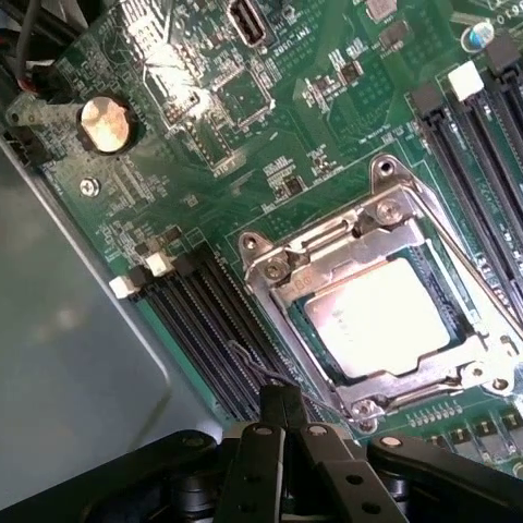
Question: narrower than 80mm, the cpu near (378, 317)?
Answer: yep

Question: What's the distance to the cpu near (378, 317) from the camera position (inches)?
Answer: ~6.2in

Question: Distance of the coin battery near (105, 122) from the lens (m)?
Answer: ~0.159m

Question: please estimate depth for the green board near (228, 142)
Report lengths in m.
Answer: ~0.156m

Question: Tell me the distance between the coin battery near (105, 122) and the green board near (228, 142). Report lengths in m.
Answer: ~0.047m

